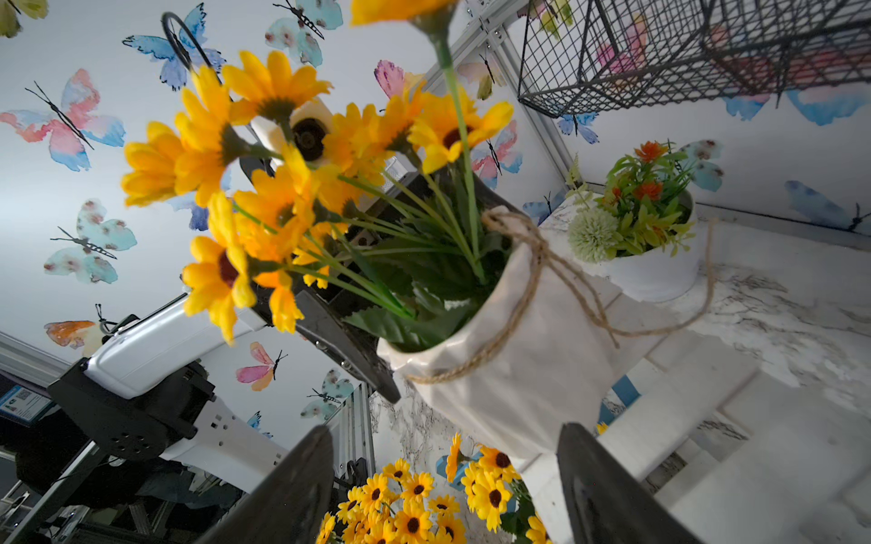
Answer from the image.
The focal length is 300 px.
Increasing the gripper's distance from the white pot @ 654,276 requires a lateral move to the left.
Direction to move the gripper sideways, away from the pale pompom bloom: left.
